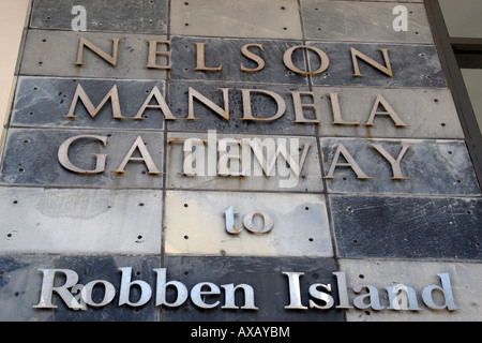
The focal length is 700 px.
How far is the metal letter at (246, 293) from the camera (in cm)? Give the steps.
Opposite edges: (221, 307), (257, 307)
Physical size ≈ 31.3 cm
Size in the image = 257 - 221 = 36 px
Depth = focal length × physical size / size in the image = 700 × 31.3 / 36 = 608.6 cm
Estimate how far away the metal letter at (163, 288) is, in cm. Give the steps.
Opposite edges: (165, 268), (165, 306)
Physical size ≈ 32.8 cm
Size in the image = 306 - 268 = 38 px
Depth = focal length × physical size / size in the image = 700 × 32.8 / 38 = 604.2 cm
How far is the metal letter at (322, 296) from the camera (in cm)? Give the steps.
Opposite edges: (321, 283), (321, 309)
Physical size ≈ 23.0 cm
Size in the image = 309 - 283 = 26 px
Depth = focal length × physical size / size in the image = 700 × 23.0 / 26 = 619.2 cm
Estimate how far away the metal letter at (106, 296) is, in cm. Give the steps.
Opposite edges: (80, 293), (115, 293)
Physical size ≈ 29.9 cm
Size in the image = 115 - 80 = 35 px
Depth = focal length × physical size / size in the image = 700 × 29.9 / 35 = 598.0 cm
